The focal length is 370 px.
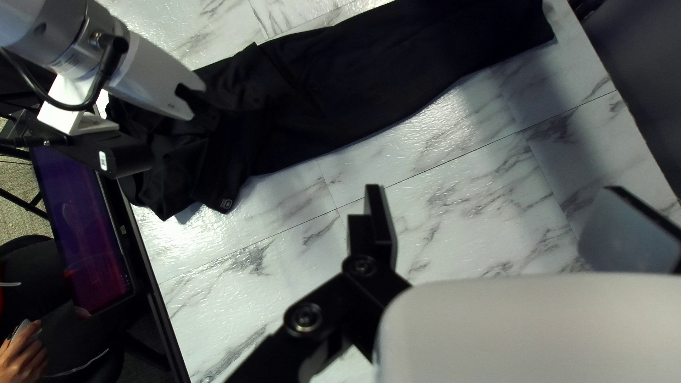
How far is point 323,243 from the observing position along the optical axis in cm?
57.6

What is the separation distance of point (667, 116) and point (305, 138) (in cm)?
52.1

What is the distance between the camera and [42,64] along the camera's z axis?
32.1 centimetres

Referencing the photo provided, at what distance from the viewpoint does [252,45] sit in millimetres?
597

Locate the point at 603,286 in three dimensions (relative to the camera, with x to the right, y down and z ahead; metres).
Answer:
(0.057, 0.019, 0.078)

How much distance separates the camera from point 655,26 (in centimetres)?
49.4

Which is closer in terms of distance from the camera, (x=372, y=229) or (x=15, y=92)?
(x=372, y=229)

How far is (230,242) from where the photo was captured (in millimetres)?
587

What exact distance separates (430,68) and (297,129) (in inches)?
8.96

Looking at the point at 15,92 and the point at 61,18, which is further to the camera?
the point at 15,92

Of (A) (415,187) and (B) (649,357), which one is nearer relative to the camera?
(B) (649,357)

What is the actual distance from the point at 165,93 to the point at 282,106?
20.5cm

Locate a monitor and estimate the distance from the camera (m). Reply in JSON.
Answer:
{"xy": [81, 220], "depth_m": 0.636}

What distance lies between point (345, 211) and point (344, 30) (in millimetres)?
292

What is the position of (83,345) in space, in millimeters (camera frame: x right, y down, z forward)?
(-557, 345, 846)

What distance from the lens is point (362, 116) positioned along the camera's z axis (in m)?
0.582

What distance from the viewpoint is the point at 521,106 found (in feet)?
1.886

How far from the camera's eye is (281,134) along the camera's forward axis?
1.900 feet
